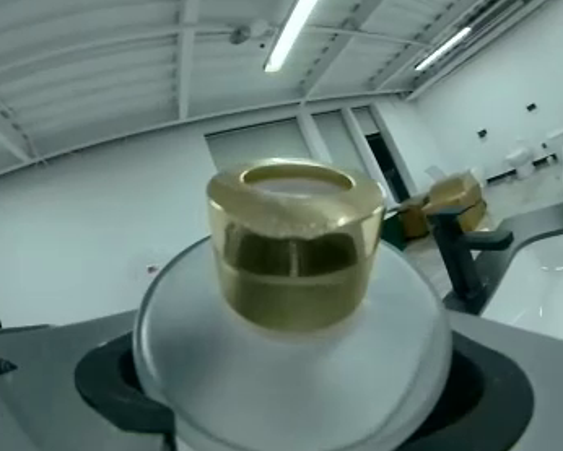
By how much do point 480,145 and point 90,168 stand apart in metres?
6.800

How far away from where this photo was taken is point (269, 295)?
2.70 inches

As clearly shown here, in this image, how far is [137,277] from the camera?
2.637 metres

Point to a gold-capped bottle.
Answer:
(292,323)

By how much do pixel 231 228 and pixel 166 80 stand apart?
2973 mm

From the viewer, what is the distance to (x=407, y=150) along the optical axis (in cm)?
453.5

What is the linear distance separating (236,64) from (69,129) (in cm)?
216.8

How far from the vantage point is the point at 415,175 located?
14.734 feet

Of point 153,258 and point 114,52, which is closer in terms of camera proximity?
point 114,52

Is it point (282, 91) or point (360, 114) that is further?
point (360, 114)

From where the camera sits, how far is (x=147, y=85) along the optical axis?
7.258ft

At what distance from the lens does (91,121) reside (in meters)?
2.324

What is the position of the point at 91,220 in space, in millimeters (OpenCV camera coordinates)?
(-2225, 17, 2520)

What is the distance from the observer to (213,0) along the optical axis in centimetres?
149.4

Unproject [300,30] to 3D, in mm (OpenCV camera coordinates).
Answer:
(157, -1761, 1787)

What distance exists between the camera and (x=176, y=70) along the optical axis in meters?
2.175

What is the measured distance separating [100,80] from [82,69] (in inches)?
9.55

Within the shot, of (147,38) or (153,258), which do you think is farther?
(153,258)
